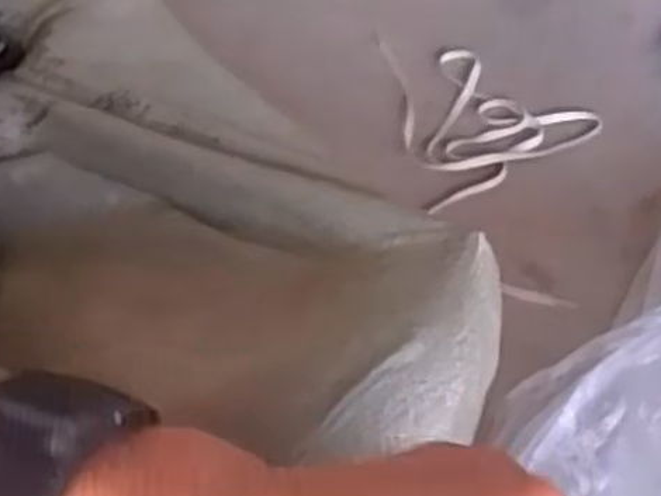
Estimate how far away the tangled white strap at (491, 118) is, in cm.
97.8
